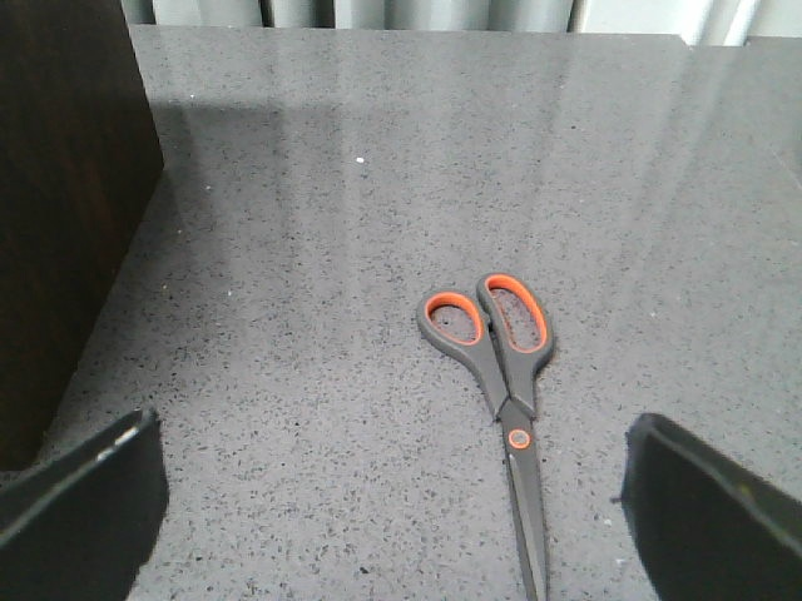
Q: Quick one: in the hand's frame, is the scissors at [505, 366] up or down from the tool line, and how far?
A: Move 9.0 centimetres down.
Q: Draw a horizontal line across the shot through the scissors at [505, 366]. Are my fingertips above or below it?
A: The fingertips appear below the scissors at [505, 366] in the shot.
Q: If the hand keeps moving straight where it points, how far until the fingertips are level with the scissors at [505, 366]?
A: It's 20.5 centimetres.
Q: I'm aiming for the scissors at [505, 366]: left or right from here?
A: From what I can see, right.
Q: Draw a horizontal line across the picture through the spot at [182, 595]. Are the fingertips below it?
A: No.
